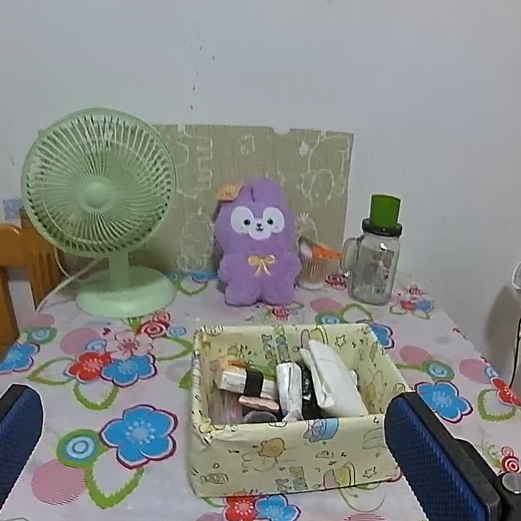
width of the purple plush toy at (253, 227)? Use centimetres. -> 12.9 centimetres
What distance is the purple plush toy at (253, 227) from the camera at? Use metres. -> 0.683 metres
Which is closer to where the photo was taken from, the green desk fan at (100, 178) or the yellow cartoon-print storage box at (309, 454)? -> the yellow cartoon-print storage box
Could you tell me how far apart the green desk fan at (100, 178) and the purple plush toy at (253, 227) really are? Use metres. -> 0.276 metres
